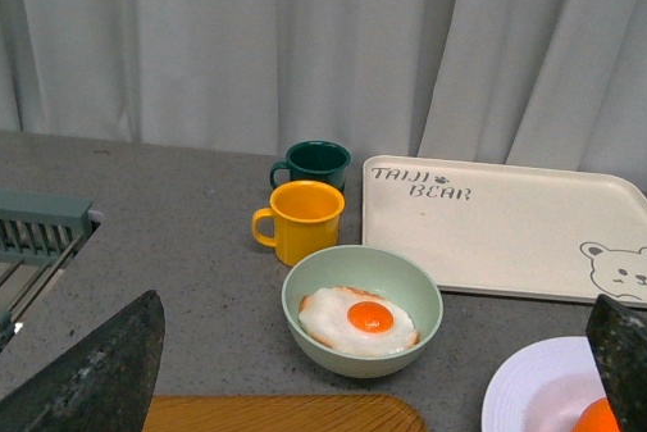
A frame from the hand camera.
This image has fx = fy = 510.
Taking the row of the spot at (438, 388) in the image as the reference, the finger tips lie above it.
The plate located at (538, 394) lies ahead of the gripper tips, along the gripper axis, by 0.195 m.
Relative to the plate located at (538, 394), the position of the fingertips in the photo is higher.
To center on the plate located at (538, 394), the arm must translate right.
